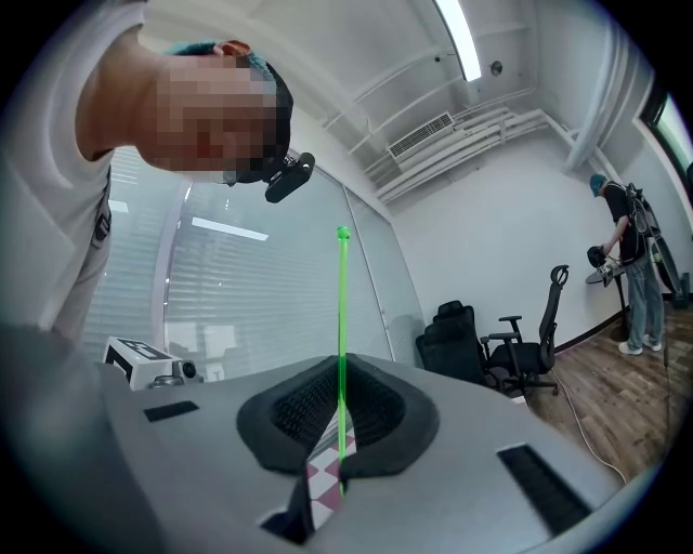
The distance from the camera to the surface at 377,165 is 2.2 metres.
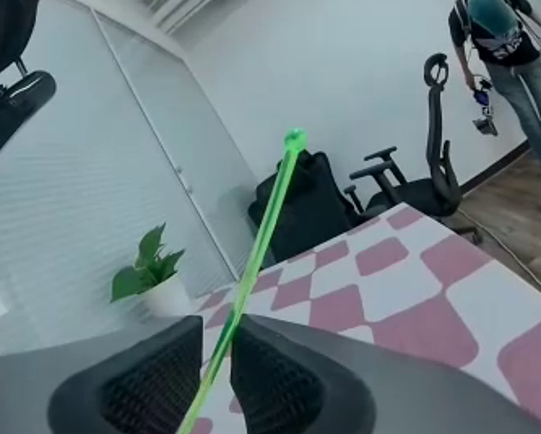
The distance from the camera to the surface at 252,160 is 2.3 metres.
